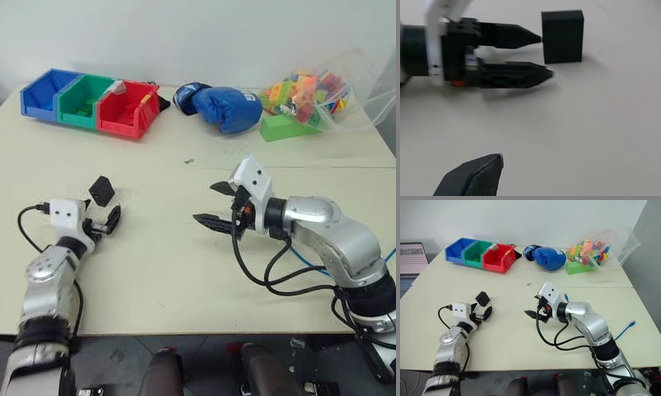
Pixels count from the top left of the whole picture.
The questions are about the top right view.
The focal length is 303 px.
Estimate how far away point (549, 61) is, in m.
0.348
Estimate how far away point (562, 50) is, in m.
0.339
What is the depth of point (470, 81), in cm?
29.3
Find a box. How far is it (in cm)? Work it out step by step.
Position in the image: (562, 36)
Edges: (562, 11), (564, 62)
Size in the image = √((564 - 562)² + (62 - 11)²) = 51 px
Physical size ≈ 5.6 cm
Depth = focal length · physical size / size in the image = 303 · 5.6 / 51 = 33.3 cm
